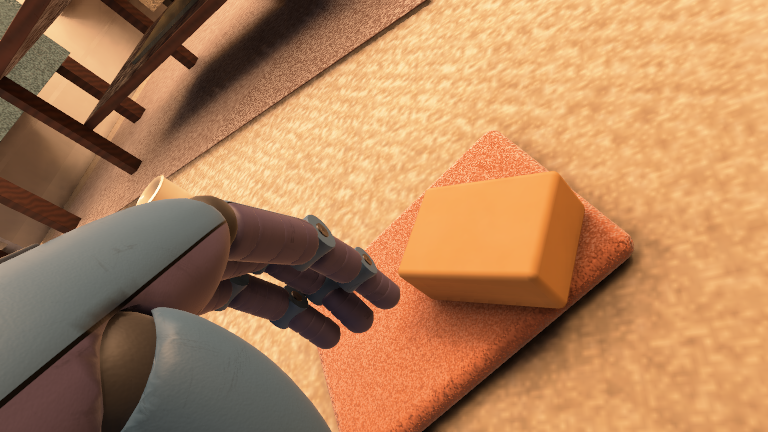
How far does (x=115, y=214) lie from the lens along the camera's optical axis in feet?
0.348

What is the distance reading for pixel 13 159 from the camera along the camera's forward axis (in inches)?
88.42

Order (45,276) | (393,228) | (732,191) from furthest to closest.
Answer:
1. (393,228)
2. (732,191)
3. (45,276)

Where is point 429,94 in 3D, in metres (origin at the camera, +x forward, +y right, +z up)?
(0.691, 0.064, 0.170)

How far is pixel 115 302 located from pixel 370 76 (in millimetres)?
809

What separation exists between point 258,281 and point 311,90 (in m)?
0.850

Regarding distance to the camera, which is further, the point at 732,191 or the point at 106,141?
the point at 106,141

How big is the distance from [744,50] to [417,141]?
0.353m

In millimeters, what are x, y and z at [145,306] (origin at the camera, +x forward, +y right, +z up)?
(88, -43, -16)

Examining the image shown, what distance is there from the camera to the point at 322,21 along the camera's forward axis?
116.5 centimetres

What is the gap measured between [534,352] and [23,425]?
0.373m

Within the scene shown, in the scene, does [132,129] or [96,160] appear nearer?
[132,129]

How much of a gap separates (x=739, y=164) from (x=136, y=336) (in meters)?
0.411

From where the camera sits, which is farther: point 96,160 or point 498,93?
point 96,160

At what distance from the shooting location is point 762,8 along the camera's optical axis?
41.3 centimetres

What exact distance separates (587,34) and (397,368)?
0.406m

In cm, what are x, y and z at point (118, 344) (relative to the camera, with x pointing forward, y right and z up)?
(7.7, -4.1, -2.0)

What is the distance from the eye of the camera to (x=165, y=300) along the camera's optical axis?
9.3cm

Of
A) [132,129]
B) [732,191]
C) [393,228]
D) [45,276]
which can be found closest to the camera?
[45,276]

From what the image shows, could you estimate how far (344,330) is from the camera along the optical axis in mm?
510

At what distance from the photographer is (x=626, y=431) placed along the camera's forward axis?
1.039 ft

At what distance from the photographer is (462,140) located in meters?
0.587

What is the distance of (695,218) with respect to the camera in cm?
35.9
